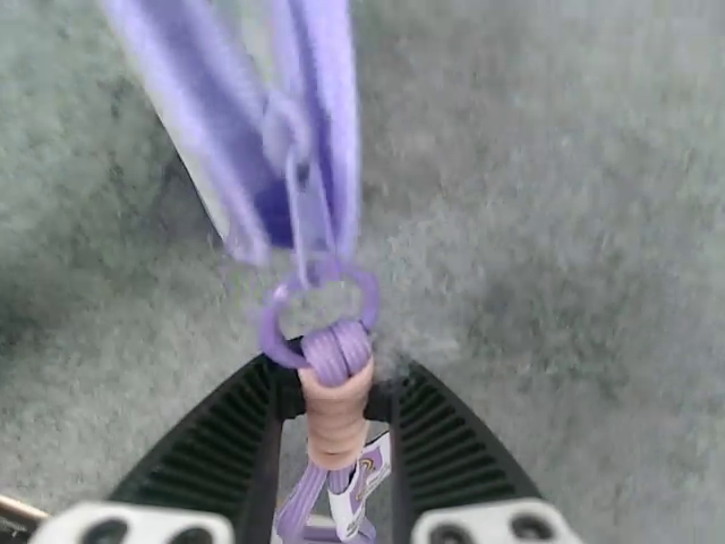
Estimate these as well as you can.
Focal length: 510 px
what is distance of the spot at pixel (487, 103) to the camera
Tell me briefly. Estimated at 28.8 centimeters.
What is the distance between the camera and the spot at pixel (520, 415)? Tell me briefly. Approximately 27.6 centimeters.
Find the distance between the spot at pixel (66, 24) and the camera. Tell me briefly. About 26.6 centimeters.
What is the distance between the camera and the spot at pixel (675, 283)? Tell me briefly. 29.0 centimeters from the camera.
